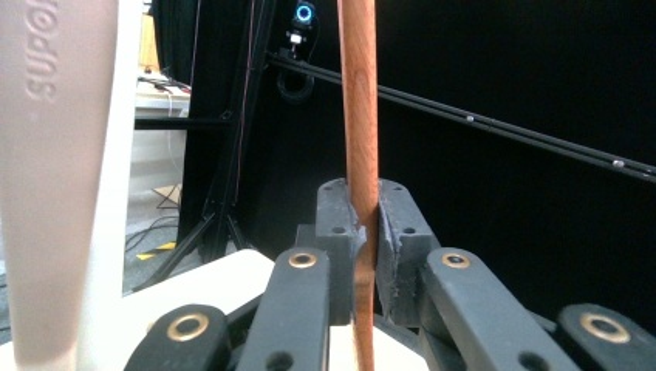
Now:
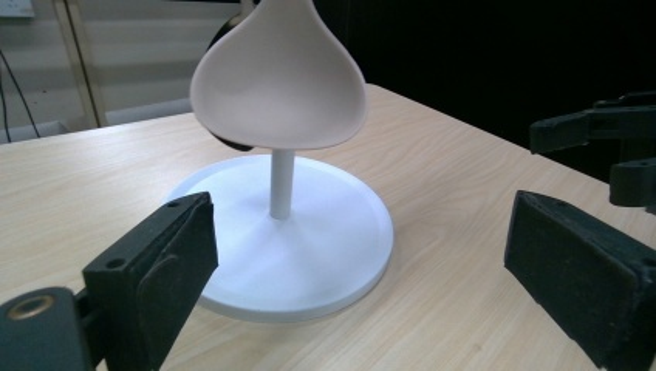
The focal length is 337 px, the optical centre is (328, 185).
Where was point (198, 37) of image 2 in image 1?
hidden
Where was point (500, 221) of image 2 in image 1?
out of view
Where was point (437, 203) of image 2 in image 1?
out of view
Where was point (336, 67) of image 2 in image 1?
out of view
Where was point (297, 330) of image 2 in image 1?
out of view
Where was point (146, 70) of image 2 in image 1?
out of view
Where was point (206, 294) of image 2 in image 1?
out of view
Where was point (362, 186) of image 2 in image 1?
out of view
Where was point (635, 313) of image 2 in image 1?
on the gripper
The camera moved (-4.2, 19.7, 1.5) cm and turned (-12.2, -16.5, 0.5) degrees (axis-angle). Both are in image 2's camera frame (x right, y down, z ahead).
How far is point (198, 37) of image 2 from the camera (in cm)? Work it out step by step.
In image 1: hidden, so can't triangulate
Depth ≈ 145.4 cm
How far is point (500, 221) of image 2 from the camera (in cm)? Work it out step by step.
In image 1: out of view, so can't triangulate
Depth ≈ 36.1 cm
